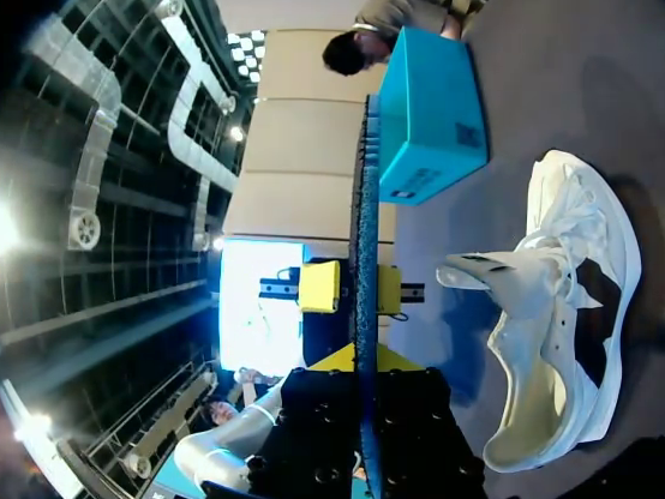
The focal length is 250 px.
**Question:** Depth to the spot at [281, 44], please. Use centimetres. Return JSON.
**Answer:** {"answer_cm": 188.5}

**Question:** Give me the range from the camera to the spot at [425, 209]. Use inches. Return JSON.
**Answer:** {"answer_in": 24.1}

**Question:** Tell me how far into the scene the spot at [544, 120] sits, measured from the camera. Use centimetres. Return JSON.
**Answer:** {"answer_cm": 19.7}

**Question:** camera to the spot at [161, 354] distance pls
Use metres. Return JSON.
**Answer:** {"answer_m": 4.268}

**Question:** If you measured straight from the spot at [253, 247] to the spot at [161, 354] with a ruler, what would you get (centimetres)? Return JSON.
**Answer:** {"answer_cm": 461.7}

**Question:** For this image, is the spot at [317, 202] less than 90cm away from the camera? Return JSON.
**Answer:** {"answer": false}

